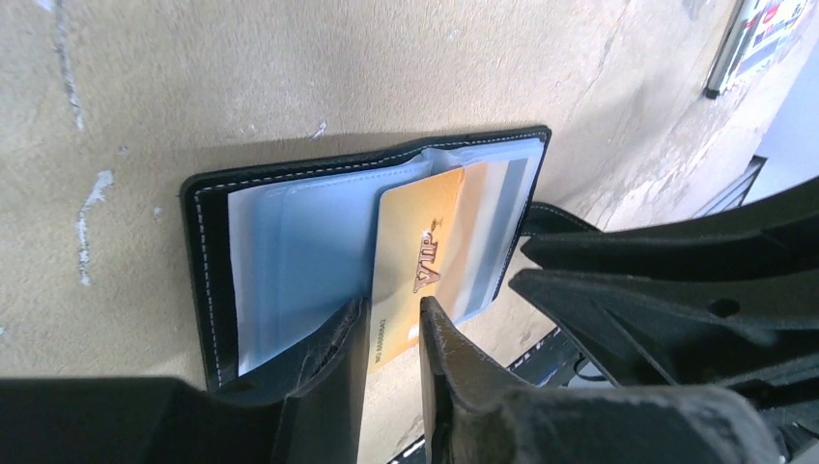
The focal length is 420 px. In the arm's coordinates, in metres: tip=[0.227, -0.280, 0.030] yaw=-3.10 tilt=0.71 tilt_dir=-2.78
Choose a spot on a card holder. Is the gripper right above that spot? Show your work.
Card holder: at (209, 188)
Where the gripper would land: (380, 293)
Offset right in the image ≈ -0.045 m
Offset up in the image ≈ 0.057 m
Image right, in the arm's axes = (cos(yaw), sin(yaw)) = (cos(-3.10), sin(-3.10)) = (-0.999, -0.042)
Image up, in the arm's axes = (-sin(yaw), cos(yaw)) = (0.042, -0.999)
Move = offset right × image right + offset up × image up = -0.045 × (-0.999, -0.042) + 0.057 × (0.042, -0.999) = (0.047, -0.055) m
Goal = tip + move = (0.227, -0.280) + (0.047, -0.055) = (0.274, -0.335) m
Distance to move = √(0.047² + (-0.055)²) = 0.072 m
Lined up (within 0.02 m)? 0.072 ≥ 0.02, so no
